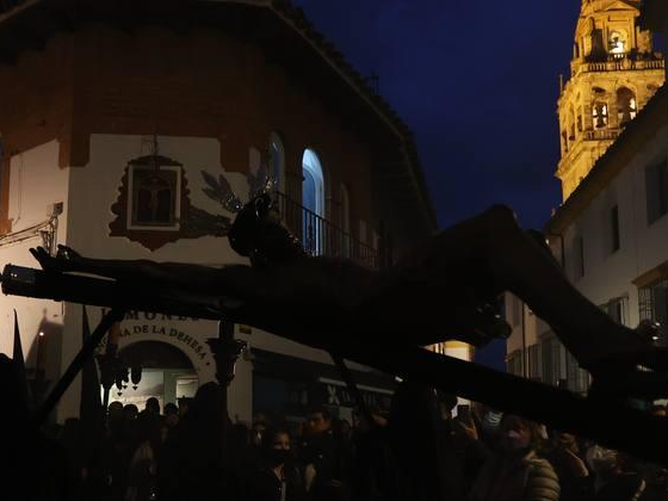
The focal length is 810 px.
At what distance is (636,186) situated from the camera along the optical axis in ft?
71.3

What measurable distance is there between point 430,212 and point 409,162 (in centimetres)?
457

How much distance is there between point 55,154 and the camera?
16.0m

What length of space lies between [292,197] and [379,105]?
13.2 feet

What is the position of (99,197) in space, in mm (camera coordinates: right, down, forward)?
(-4550, -995, 15612)

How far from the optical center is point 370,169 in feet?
75.0

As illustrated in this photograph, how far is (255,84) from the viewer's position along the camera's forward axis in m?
17.0

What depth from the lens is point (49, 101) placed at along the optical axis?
54.0 feet

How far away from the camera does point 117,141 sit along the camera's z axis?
16.0 m

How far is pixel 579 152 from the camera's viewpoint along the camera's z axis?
50.8 meters

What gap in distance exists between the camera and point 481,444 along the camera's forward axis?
28.2ft

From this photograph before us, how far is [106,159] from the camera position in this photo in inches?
625

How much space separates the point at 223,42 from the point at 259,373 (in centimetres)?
668

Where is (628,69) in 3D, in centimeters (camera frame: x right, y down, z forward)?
(1744, -1052, 5243)

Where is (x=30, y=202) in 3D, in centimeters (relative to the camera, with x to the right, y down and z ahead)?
(-608, -94, 1601)
